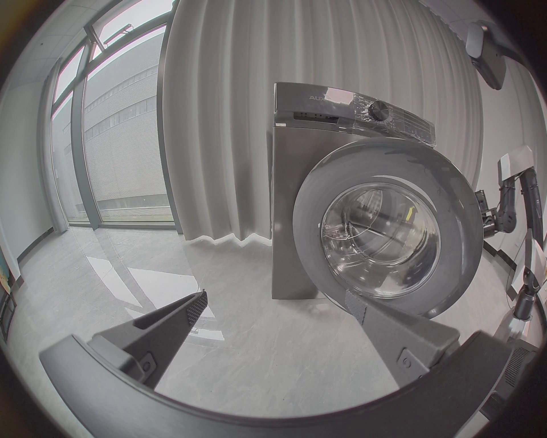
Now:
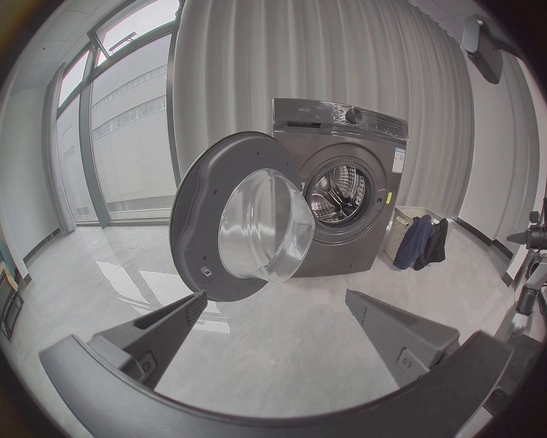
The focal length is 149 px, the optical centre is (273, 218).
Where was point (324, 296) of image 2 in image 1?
[328, 323]
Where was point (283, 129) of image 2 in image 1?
[288, 122]
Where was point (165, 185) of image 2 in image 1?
[155, 186]
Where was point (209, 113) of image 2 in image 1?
[202, 107]
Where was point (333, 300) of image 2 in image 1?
[338, 328]
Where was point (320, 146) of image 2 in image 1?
[336, 147]
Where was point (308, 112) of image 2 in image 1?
[322, 101]
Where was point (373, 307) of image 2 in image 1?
on the gripper
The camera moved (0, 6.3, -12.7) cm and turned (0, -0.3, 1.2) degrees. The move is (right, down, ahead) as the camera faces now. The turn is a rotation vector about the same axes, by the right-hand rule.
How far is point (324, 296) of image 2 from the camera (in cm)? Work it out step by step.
In image 1: (328, 323)
Lens distortion: too large to triangulate
Estimated depth ≈ 67.3 cm
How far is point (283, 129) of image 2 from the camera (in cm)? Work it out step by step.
In image 1: (288, 122)
Lens distortion: too large to triangulate
Estimated depth ≈ 46.3 cm
